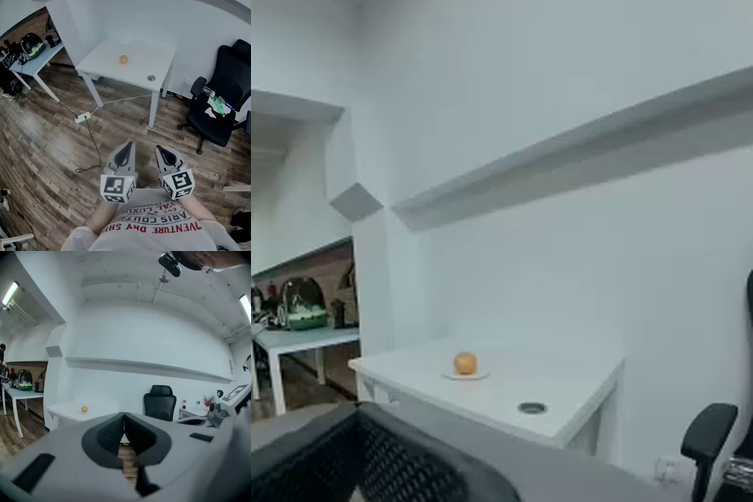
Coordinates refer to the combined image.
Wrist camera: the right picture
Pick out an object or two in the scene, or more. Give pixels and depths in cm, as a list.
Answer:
- food (466, 365): 84.6 cm

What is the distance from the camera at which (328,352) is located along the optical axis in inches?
91.37

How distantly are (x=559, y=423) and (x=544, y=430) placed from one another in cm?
4.5

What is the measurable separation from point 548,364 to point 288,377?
9.619 feet

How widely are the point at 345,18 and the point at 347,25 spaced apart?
7.9cm

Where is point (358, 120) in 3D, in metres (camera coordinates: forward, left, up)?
(1.424, 0.757, 0.771)

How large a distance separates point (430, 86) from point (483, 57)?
322 millimetres

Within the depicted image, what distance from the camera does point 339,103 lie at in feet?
4.60

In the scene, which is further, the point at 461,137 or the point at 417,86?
the point at 417,86

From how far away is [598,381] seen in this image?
783 millimetres

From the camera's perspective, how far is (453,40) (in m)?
1.20

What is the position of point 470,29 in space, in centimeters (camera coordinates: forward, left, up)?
(114.0, 5.4, 97.4)

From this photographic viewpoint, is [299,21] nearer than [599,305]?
No

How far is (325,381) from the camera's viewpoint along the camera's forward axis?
2318mm

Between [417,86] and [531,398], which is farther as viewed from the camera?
[417,86]

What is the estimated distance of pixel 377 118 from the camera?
60.20 inches

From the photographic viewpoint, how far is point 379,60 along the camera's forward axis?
151.0 cm

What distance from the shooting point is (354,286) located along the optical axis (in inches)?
70.09
